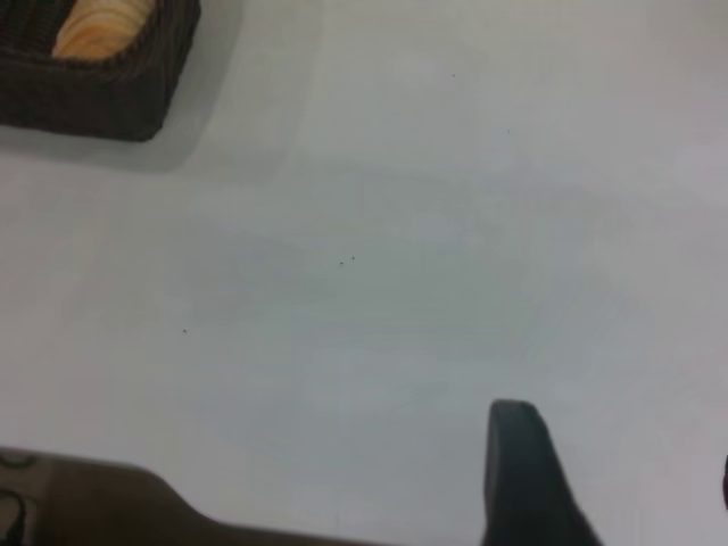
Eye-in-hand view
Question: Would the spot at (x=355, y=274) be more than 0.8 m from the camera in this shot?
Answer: no

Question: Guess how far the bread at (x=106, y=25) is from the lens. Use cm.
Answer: ~42.5 cm

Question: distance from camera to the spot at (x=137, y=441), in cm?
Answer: ~41.7 cm

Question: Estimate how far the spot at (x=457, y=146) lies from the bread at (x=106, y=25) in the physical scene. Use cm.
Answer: ~24.9 cm

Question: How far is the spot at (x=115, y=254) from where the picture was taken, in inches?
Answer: ~18.6 in

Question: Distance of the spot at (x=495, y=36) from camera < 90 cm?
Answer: yes

